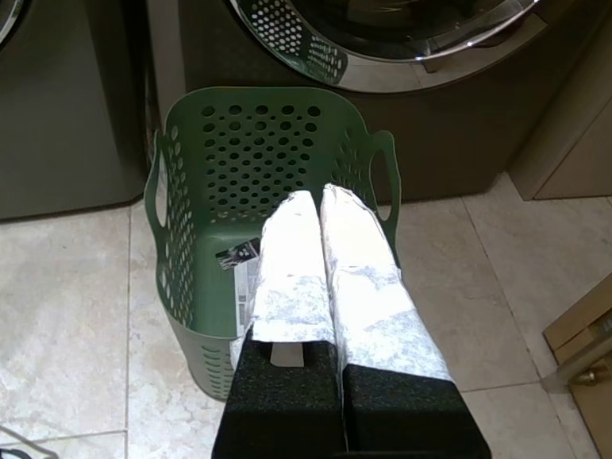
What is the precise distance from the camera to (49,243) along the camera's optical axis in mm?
898

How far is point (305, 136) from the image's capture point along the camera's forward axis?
81.6 cm

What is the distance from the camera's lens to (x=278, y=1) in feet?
2.060

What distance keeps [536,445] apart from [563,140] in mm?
528

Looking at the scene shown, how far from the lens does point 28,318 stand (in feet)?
2.668

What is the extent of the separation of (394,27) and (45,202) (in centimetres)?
66.2

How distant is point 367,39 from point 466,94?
20.9 cm

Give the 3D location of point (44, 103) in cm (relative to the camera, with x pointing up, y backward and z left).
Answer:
(18.5, -72.0, 38.5)

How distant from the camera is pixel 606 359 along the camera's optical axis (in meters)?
0.789

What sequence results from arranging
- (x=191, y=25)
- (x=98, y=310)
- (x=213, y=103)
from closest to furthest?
1. (x=191, y=25)
2. (x=213, y=103)
3. (x=98, y=310)

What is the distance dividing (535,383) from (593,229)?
380 millimetres

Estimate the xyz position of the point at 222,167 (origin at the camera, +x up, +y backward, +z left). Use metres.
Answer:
(0.104, -0.838, 0.140)

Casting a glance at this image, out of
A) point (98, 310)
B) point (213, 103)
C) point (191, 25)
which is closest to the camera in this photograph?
point (191, 25)

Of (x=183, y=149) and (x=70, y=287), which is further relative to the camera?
(x=70, y=287)

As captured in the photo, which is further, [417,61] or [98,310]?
[98,310]

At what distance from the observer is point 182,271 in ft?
2.501

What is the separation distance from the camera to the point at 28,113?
2.387ft

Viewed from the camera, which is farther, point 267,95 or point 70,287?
point 70,287

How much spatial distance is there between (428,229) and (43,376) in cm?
73.3

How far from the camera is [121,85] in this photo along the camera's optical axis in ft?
2.462

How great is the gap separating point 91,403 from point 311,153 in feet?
1.701

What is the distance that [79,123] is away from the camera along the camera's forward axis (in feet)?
2.515

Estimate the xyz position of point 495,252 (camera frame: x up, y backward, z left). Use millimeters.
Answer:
(-43, -1004, -365)
